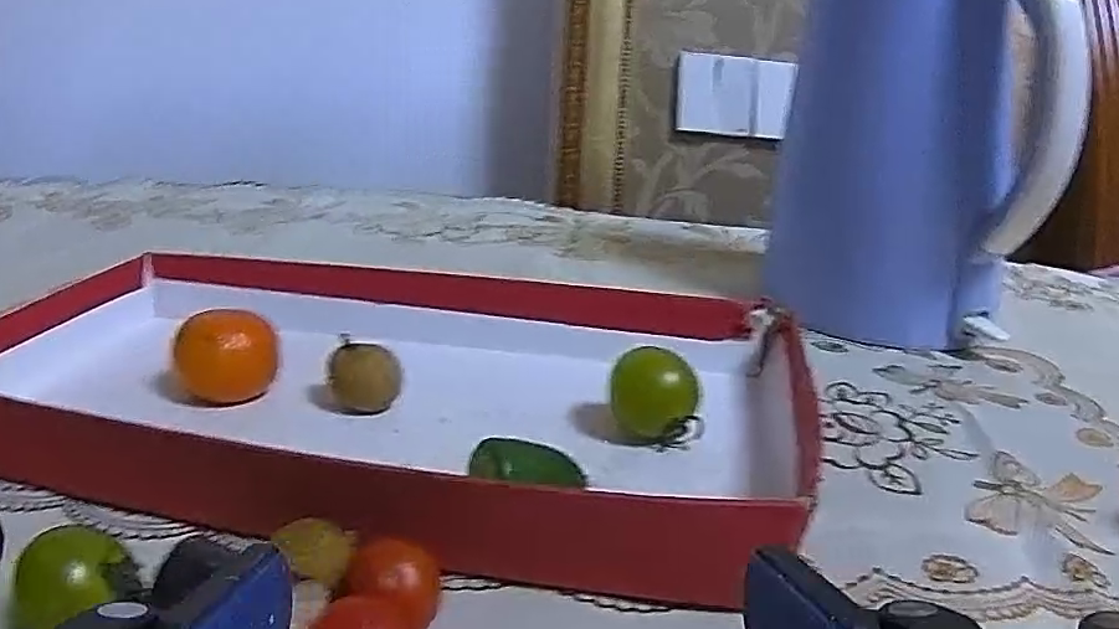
<question>How long would a straight line from the red tray near (x=49, y=359) to the green tomato near (x=656, y=392) be, in inches? Format: JSON</question>
<answer>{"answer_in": 10.3}</answer>
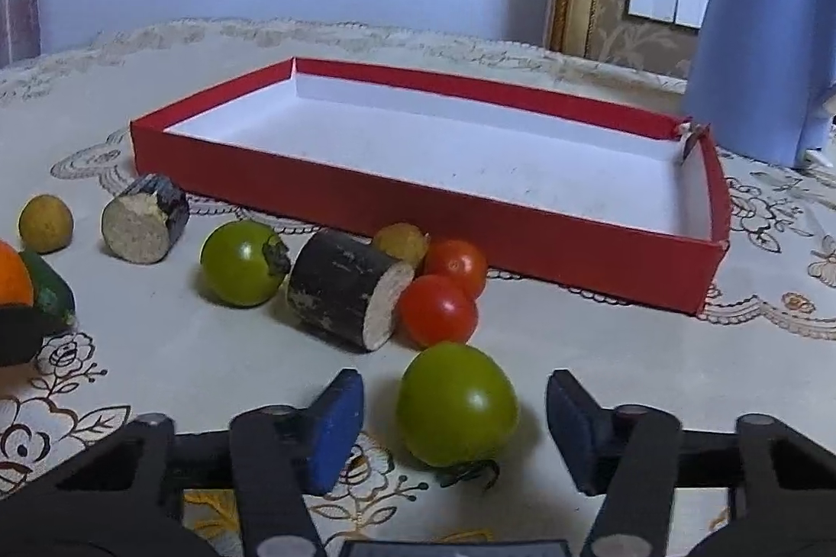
<question>How long would a straight line from the blue kettle near (x=768, y=80) to the red tray near (x=573, y=190) be, in inches? Format: JSON</question>
<answer>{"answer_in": 9.1}</answer>
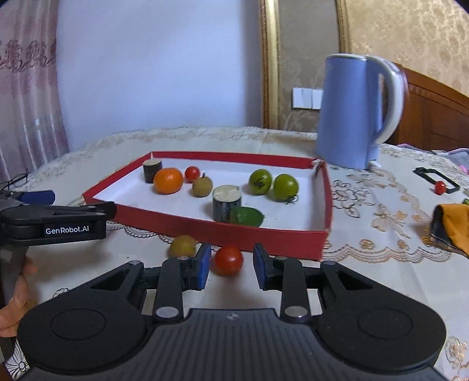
<question>How long would a straight line from the blue kettle near (x=352, y=130) to the green fruit near (x=259, y=179) be, in inches? Format: JSON</question>
<answer>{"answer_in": 9.1}</answer>
